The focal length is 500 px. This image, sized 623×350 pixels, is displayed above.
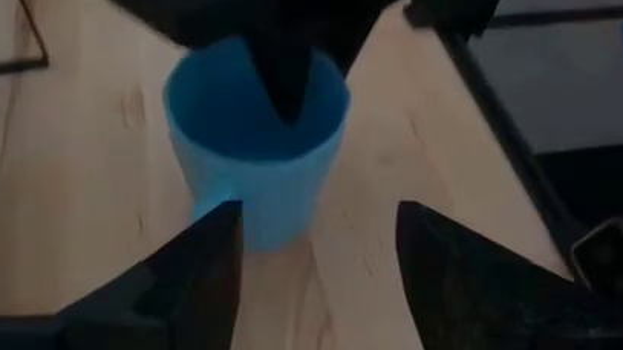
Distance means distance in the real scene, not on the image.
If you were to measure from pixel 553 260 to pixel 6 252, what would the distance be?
31.8 centimetres

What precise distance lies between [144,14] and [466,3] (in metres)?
0.109

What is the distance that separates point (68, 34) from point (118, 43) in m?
0.041

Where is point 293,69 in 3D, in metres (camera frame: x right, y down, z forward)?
(-0.009, -0.048, 0.223)

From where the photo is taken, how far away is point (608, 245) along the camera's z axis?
275mm

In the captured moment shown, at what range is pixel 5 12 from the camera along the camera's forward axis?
37.4 cm

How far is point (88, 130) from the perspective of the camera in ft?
1.055

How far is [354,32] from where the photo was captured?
23.6 centimetres

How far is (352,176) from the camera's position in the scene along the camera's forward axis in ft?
1.074

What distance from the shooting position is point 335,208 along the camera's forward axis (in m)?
0.312

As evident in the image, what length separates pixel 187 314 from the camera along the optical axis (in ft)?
0.207

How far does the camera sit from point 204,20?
14.5cm

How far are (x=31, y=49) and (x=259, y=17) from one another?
10.97 inches

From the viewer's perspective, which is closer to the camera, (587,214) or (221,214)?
(221,214)

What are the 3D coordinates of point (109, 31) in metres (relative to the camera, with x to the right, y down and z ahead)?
(-0.160, -0.114, 0.376)

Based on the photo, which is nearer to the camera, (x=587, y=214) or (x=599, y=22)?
(x=587, y=214)

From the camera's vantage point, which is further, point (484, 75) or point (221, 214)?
point (484, 75)
